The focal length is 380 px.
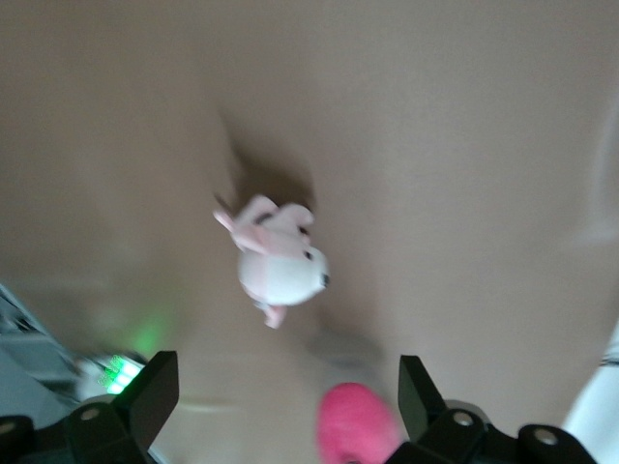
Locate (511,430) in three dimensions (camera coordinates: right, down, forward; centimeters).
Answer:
(47.4, 46.4, 88.5)

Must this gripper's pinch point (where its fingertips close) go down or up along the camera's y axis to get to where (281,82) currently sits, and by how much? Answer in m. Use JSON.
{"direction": "up", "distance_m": 0.246}

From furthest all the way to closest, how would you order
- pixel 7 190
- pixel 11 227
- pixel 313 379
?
pixel 313 379
pixel 11 227
pixel 7 190

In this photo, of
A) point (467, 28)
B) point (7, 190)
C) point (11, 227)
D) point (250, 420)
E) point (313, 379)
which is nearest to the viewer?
point (467, 28)

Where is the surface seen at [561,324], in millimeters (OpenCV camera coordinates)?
(439, 155, 654)

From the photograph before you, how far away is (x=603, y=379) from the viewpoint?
733 mm

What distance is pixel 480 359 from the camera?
0.739m

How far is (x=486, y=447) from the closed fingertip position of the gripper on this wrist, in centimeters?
8.7

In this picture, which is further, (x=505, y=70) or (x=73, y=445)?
(x=505, y=70)

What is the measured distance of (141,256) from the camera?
67.0cm

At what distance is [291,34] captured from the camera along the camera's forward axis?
0.414 metres

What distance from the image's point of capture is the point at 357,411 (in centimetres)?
70.3

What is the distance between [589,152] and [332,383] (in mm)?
668

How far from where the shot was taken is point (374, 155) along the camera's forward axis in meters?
0.493

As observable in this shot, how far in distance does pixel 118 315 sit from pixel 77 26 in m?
0.567

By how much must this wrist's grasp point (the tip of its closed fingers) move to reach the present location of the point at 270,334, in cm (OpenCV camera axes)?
(-7.6, 14.1, 60.6)

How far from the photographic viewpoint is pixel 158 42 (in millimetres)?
435

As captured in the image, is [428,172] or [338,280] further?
[338,280]

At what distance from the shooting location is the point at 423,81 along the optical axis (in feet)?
1.406

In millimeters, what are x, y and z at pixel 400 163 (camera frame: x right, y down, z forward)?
(118, -96, 497)

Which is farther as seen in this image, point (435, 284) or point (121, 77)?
point (435, 284)

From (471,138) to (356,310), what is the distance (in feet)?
1.192

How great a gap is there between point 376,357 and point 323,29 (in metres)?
0.614

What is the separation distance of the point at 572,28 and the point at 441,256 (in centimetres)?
32.7

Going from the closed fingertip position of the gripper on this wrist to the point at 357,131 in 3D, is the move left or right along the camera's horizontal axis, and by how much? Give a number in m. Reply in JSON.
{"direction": "right", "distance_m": 0.068}

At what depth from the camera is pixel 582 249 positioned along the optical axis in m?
0.550

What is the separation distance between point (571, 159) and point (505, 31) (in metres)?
0.186
